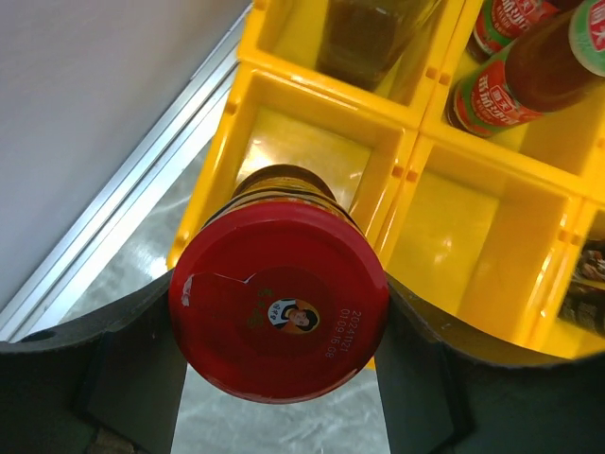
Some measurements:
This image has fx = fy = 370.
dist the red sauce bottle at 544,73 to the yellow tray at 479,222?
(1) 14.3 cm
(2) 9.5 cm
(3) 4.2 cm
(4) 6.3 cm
1

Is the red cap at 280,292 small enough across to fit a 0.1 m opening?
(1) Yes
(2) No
1

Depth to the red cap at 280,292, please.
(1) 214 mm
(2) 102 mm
2

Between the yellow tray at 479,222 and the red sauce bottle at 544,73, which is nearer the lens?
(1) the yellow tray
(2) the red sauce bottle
2

